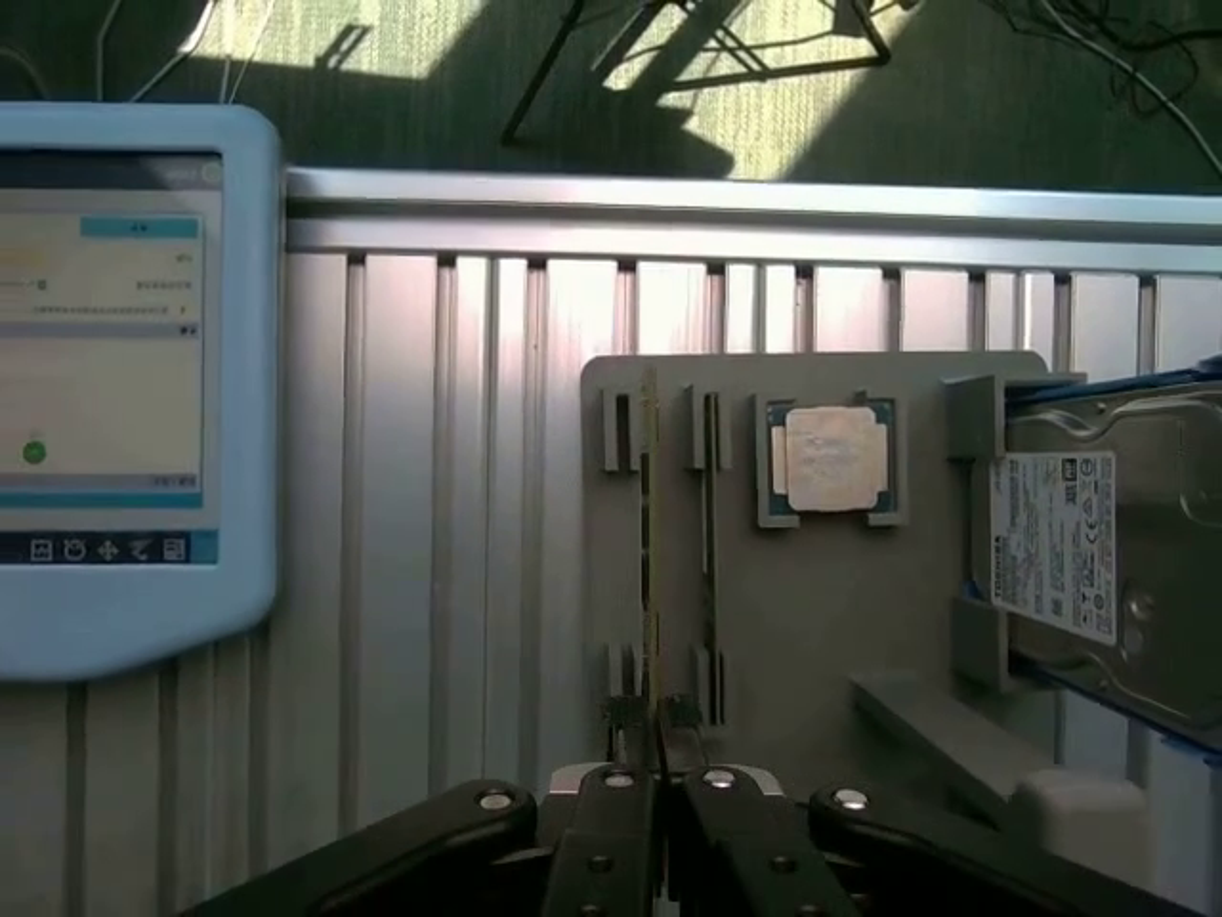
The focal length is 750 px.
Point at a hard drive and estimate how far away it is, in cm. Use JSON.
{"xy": [1106, 554], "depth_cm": 23.8}
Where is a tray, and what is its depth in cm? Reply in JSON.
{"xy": [802, 631], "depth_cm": 32.8}
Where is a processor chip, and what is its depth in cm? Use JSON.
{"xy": [829, 461], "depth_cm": 31.5}
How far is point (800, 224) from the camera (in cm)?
33.9
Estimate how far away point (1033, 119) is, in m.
1.19
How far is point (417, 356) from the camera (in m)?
0.33
